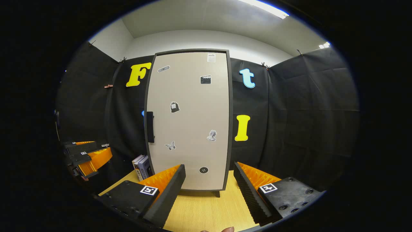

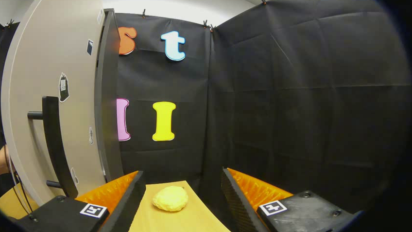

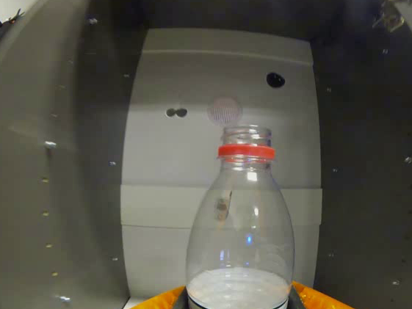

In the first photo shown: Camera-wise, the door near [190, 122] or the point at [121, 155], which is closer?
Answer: door near [190, 122]
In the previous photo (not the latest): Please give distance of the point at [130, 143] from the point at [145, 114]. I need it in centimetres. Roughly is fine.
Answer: 23
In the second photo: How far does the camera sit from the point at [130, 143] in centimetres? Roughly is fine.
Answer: 90
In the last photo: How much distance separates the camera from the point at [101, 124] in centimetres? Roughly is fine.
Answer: 29
